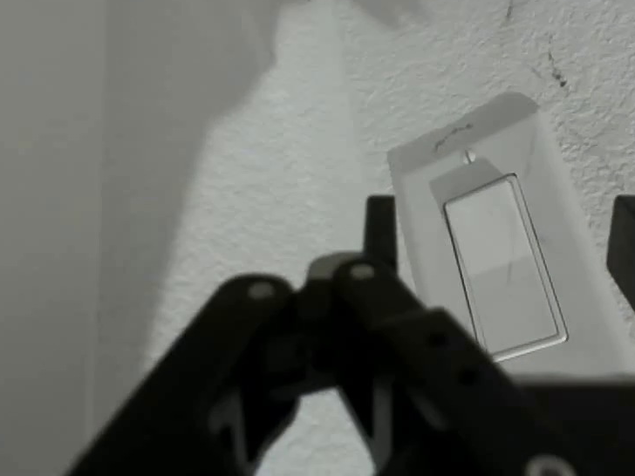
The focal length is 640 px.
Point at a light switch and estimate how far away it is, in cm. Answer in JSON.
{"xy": [503, 269], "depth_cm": 24.4}
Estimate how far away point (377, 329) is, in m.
0.099
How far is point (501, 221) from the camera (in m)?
0.251
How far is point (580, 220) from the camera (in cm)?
23.5
